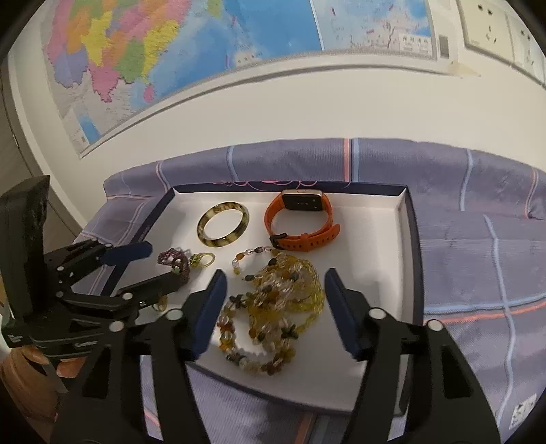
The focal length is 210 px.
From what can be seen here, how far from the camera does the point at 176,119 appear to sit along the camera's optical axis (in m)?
0.291

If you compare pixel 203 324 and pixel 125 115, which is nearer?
pixel 203 324

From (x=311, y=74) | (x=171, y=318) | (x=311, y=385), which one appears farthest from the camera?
(x=311, y=74)

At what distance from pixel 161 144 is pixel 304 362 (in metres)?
0.405

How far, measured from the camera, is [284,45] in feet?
0.577

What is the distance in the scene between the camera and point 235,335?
0.488 feet

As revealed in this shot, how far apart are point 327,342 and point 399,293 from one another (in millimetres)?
68

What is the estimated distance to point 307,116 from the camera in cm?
24.0

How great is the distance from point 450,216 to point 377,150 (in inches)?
4.58

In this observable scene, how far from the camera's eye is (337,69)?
18.4cm

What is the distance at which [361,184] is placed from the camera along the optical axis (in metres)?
0.187

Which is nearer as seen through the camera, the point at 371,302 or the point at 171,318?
the point at 171,318

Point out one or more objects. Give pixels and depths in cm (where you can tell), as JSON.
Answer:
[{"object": "purple plaid cloth", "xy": [478, 239]}, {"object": "watch", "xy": [300, 219], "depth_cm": 21.3}, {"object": "bangle", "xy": [224, 227]}, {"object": "tray", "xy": [406, 273], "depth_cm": 14.0}, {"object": "map", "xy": [205, 51], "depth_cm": 19.6}, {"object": "amber beads", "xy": [273, 307], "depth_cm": 13.4}]

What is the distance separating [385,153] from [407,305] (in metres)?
0.174

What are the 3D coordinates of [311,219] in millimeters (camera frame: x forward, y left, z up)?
(209, -36, 1)

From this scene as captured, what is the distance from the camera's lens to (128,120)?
311mm

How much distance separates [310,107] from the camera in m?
0.229

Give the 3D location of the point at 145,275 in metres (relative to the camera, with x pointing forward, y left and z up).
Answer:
(0.212, 0.156, -0.067)
